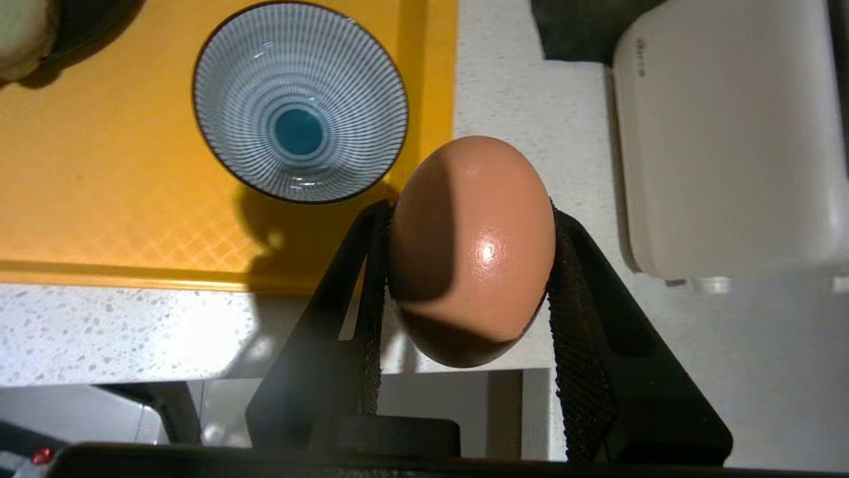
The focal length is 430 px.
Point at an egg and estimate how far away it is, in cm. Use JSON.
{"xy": [471, 249], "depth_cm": 9.9}
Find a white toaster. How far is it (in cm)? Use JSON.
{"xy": [723, 153], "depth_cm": 29.2}
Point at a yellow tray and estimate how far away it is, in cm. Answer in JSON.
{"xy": [100, 219], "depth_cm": 22.9}
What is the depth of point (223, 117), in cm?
22.9
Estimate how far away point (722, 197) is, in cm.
29.5
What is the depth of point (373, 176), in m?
0.243
